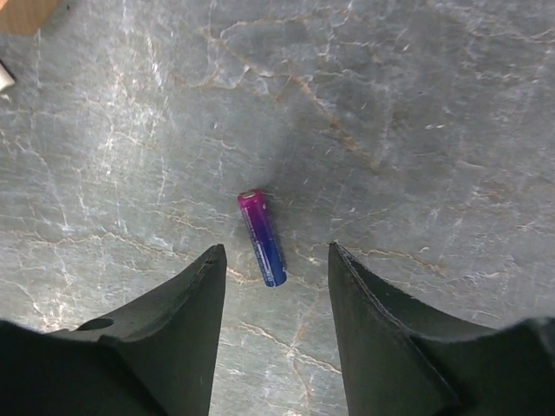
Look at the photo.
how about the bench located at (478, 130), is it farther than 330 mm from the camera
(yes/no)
no
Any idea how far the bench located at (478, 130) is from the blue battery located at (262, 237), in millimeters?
I'd say 99 mm.
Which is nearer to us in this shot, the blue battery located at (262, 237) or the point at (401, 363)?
The point at (401, 363), I think.
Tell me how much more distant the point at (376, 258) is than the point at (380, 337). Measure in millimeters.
The point at (376, 258) sits 100 mm further back.
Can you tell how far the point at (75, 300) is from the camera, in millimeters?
Roughly 179 mm from the viewpoint.
